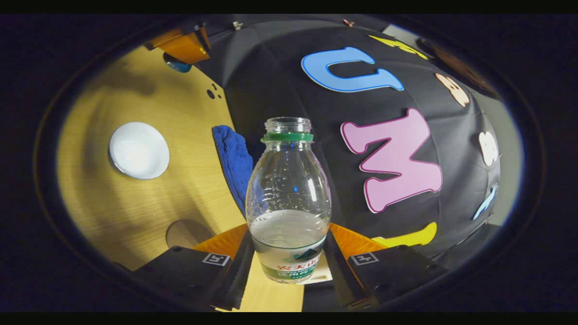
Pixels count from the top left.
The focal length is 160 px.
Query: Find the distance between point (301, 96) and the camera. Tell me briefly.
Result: 51.0 centimetres.
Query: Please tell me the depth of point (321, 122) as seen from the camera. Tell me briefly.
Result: Depth: 51.0 centimetres.
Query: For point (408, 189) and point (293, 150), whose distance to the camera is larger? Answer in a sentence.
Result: Point (408, 189) is the more distant one.
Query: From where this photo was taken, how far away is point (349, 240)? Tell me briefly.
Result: 10.0 centimetres or so.
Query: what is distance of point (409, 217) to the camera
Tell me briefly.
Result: About 46.1 centimetres from the camera.
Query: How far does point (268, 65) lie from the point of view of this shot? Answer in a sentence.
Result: Point (268, 65) sits about 48.4 centimetres away.
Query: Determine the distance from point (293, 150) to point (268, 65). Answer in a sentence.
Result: I'd say 56.7 centimetres.
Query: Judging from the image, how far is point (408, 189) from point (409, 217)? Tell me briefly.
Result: Around 14.6 centimetres, point to point.
